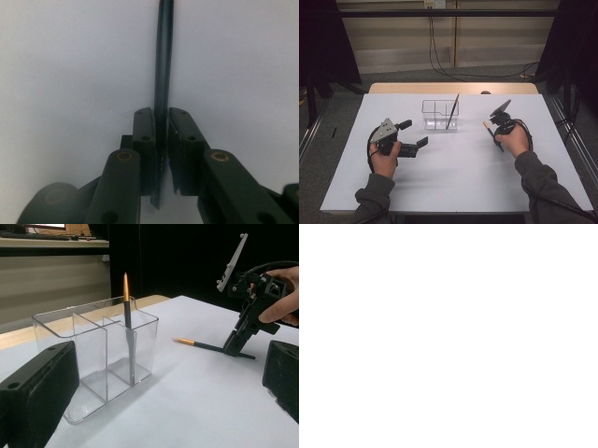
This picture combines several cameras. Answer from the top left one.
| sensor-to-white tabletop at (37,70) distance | 10.6 centimetres |
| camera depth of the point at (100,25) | 10.5 centimetres |
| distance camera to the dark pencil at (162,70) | 10.6 centimetres |
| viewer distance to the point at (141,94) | 10.9 centimetres |
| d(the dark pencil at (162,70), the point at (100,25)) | 4.0 centimetres |
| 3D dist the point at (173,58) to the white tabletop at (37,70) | 7.3 centimetres |
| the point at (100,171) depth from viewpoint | 11.2 centimetres |
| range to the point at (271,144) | 11.3 centimetres |
